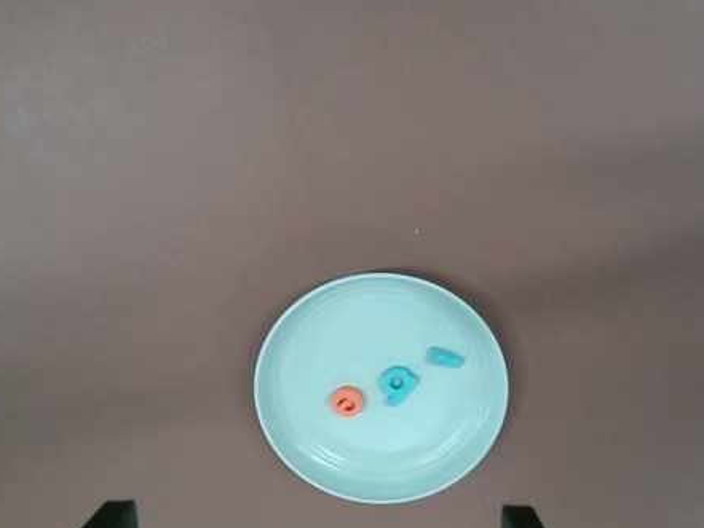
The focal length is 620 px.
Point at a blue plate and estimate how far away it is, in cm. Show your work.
Pixel: (364, 324)
Edges: (254, 388), (506, 388)
Size in pixels = 506 - 254 = 252 px
Actual size ~ 19.8 cm
Distance from the camera = focal length * actual size / size in pixels = 620 * 19.8 / 252 = 48.7 cm
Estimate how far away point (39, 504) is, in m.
0.562
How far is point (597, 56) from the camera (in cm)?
42.9
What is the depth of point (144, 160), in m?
0.466
